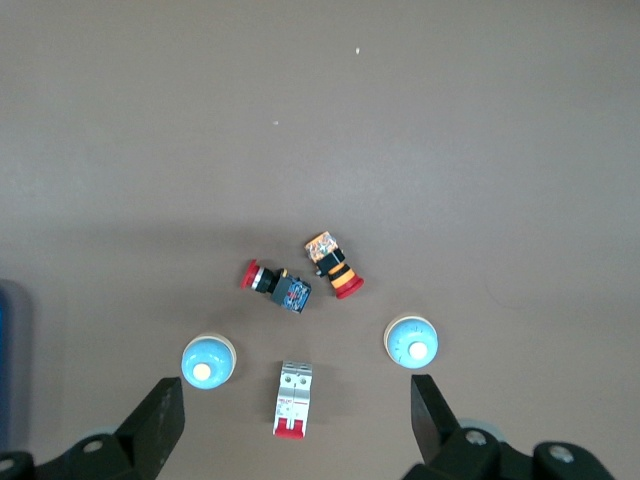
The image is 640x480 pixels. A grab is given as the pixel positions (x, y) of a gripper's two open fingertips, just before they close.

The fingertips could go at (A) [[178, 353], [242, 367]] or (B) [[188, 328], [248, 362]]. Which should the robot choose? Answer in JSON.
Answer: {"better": "A", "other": "slips"}

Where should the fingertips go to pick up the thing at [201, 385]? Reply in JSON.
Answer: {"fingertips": [[180, 340], [238, 377]]}

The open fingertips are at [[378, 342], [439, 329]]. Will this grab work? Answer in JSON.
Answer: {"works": true}

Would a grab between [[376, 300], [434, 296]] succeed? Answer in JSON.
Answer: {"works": false, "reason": "misses"}

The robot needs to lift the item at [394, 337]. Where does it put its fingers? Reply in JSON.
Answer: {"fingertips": [[382, 358], [437, 319]]}

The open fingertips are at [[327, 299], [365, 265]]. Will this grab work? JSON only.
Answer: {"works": true}

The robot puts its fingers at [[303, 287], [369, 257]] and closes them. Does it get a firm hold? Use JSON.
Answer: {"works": false, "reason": "blocked"}

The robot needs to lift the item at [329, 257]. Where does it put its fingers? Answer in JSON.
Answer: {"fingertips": [[297, 254], [367, 281]]}

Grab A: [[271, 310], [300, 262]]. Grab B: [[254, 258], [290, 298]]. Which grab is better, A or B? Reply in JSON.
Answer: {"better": "A", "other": "finger_hits_object"}

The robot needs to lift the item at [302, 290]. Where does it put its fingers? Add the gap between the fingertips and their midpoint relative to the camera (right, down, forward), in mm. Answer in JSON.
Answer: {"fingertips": [[268, 303], [289, 260]], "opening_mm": 59, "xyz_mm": [-52, 49, 465]}

